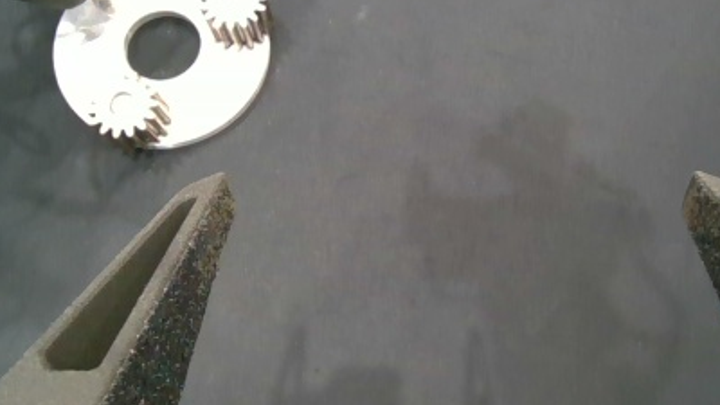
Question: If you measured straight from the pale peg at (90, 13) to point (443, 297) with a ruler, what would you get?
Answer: 0.295 metres.

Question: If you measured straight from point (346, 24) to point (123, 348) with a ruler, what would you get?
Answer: 0.353 metres.

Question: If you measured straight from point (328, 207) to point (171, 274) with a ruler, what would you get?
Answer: 0.277 metres.

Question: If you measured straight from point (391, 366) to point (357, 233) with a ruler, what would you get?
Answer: 0.084 metres.

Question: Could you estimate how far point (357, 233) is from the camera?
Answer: 0.368 metres.

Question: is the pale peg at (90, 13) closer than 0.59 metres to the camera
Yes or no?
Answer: Yes.

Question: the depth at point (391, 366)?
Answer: 0.348 metres.

